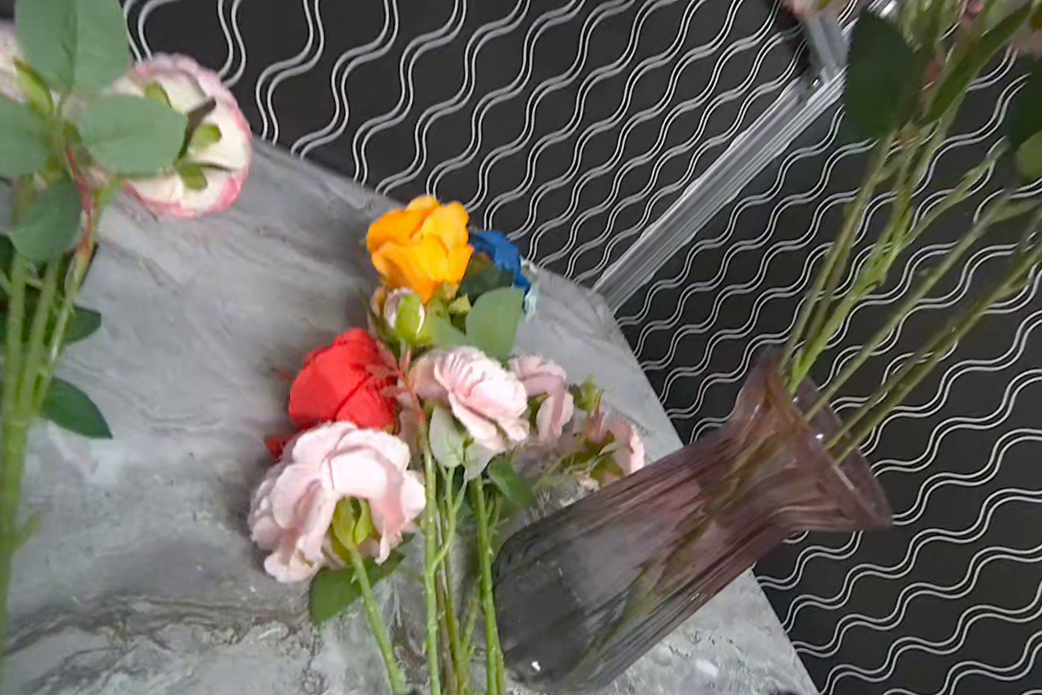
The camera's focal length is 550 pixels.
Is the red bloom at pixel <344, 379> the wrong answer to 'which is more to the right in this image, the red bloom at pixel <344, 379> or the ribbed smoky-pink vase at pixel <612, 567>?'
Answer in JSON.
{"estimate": "yes"}

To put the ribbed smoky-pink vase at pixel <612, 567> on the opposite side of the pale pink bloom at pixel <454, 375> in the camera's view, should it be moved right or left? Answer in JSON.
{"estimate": "left"}

